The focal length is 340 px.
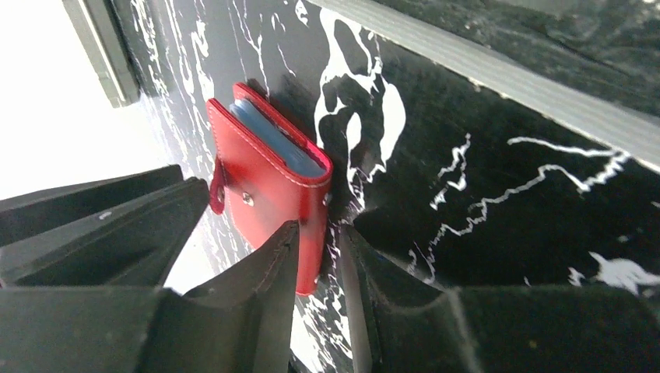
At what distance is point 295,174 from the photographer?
0.434 feet

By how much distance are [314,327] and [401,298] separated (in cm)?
22.5

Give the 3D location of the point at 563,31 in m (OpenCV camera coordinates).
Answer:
(0.049, -0.033, 0.068)

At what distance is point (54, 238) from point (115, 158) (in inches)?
25.39

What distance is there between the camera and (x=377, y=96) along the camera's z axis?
99 mm

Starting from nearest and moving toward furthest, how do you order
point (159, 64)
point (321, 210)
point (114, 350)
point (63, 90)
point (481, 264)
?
point (114, 350), point (481, 264), point (321, 210), point (159, 64), point (63, 90)

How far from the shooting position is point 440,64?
7.8 cm

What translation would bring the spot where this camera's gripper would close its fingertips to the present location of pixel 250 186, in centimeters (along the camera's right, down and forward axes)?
(-3.5, -1.9, 2.1)

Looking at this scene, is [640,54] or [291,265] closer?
[640,54]

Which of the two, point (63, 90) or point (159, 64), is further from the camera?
point (63, 90)

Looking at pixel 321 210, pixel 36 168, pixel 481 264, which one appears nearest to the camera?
pixel 481 264

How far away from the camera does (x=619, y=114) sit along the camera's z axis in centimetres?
6.4

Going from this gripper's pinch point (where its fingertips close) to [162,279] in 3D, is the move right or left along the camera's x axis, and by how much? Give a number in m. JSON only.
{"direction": "left", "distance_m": 0.073}

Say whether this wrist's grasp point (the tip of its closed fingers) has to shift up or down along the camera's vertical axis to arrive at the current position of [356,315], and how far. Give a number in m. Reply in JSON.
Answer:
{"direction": "down", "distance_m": 0.018}

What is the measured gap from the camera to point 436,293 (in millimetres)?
74

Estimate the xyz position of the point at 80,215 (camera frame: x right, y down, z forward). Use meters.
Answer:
(-0.118, 0.013, 0.162)

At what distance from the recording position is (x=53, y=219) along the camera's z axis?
15.5cm

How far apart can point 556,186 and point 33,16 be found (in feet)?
2.19

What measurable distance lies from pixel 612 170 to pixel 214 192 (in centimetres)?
16.5

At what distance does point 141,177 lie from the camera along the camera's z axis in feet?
0.58

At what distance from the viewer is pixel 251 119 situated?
0.16 meters

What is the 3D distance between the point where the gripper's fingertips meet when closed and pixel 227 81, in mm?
101

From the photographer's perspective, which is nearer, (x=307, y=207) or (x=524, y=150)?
(x=524, y=150)

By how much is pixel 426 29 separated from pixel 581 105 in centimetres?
4.3

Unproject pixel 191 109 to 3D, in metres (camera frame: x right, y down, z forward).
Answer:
(-0.110, -0.066, 0.279)

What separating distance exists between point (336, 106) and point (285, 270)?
0.06m

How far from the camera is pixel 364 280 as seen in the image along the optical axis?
0.08m
